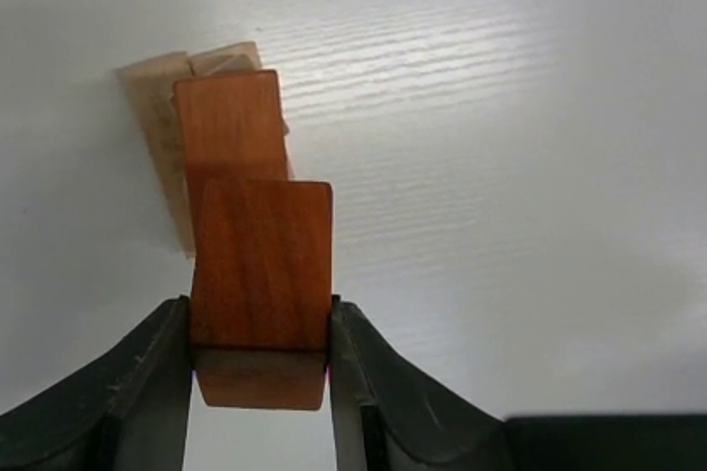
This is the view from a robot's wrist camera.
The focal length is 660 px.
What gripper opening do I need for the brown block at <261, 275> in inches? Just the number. 1.1
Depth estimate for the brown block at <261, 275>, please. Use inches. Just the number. 5.3
